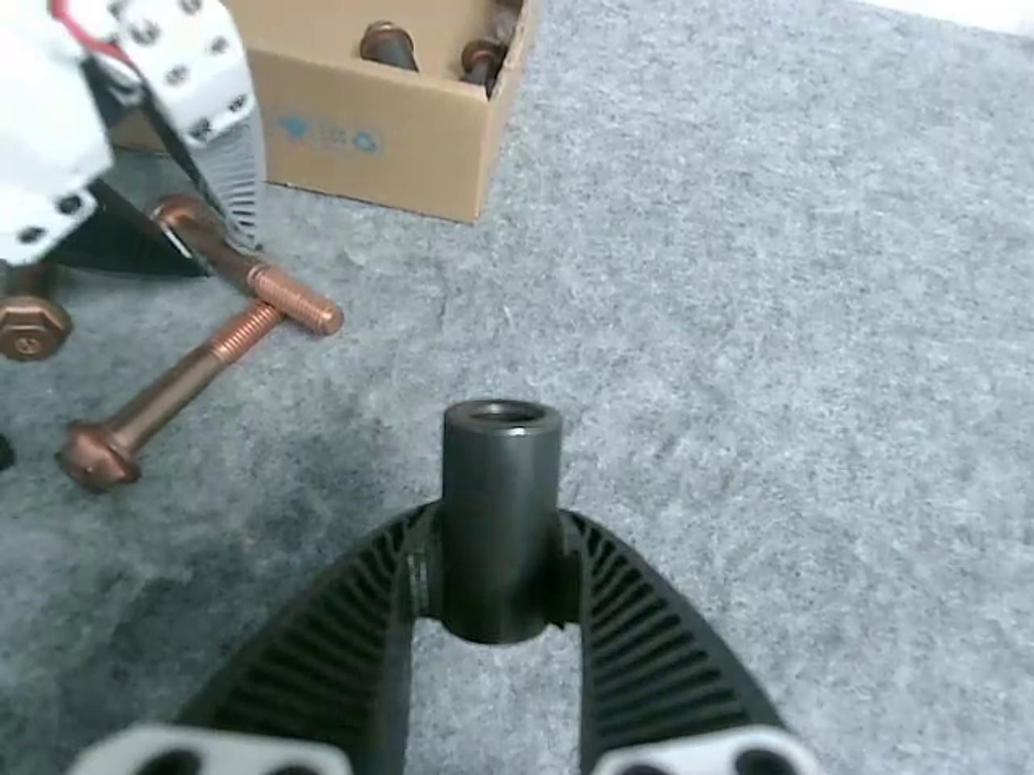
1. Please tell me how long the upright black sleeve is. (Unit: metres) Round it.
0.04
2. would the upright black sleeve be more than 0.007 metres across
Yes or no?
yes
